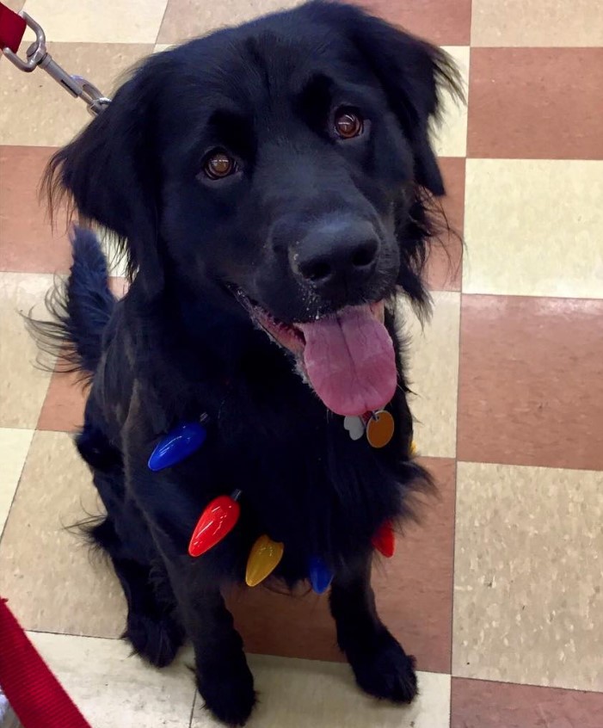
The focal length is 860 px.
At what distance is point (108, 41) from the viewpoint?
2436mm

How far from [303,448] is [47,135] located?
148 cm

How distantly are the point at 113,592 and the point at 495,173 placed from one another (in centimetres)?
131

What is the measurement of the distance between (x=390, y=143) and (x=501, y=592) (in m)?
0.89

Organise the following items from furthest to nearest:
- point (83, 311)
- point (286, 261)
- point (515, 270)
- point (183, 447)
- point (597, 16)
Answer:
point (597, 16)
point (515, 270)
point (83, 311)
point (183, 447)
point (286, 261)

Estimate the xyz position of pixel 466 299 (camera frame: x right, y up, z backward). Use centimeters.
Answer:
(37, 14, -192)

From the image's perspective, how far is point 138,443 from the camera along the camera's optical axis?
1.24 m

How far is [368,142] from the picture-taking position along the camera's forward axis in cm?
108

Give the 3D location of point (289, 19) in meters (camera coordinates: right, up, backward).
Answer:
(-0.02, 0.45, -1.11)

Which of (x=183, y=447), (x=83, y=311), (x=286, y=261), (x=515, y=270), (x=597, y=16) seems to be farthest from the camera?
(x=597, y=16)

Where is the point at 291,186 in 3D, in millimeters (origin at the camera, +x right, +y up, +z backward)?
(-12, 207, -1000)

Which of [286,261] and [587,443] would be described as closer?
[286,261]

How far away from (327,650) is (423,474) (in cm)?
43

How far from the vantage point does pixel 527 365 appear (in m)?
1.83

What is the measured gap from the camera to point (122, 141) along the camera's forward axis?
1084 millimetres

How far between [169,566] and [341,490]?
1.01 feet

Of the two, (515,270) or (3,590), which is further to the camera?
(515,270)

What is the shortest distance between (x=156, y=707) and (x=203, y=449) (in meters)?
0.59

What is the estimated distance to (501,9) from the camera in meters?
2.39

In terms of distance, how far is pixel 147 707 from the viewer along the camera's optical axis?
1.50m

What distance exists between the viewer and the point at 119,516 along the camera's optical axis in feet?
5.02

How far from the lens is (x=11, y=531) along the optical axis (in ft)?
5.61

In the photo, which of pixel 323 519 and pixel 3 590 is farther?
pixel 3 590
